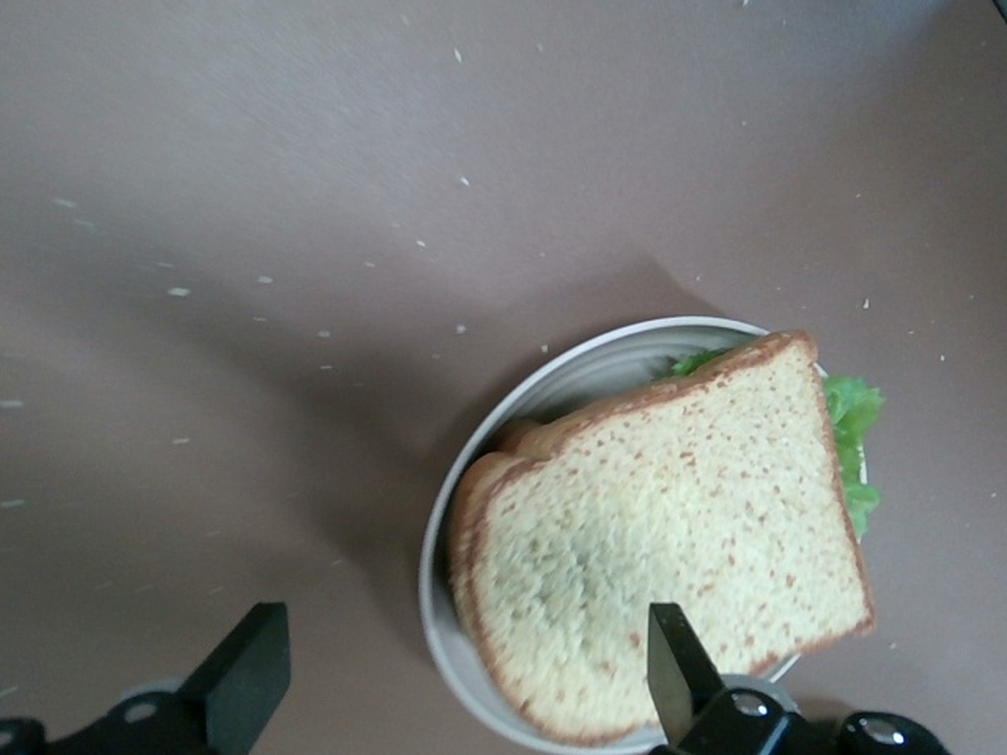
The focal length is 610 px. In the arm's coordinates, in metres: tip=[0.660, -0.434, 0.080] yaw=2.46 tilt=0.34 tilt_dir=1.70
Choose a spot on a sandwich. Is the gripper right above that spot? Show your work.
Sandwich: pixel (667, 551)
Spot straight below the gripper: (446, 534)
Offset right in the picture ≈ 0.072 m
Offset up in the picture ≈ -0.007 m
Picture right, in the arm's axes = (cos(yaw), sin(yaw)) = (cos(2.46), sin(2.46)) = (-0.777, 0.630)
Picture up, in the arm's axes = (-sin(yaw), cos(yaw)) = (-0.630, -0.777)
Move = offset right × picture right + offset up × picture up = 0.072 × (-0.777, 0.630) + (-0.007) × (-0.630, -0.777) = (-0.052, 0.051) m
Target = tip + move = (0.660, -0.434) + (-0.052, 0.051) = (0.608, -0.383) m
Distance to move = √((-0.052)² + 0.051²) = 0.073 m
Lined up (within 0.02 m)? 0.073 ≥ 0.02, so no
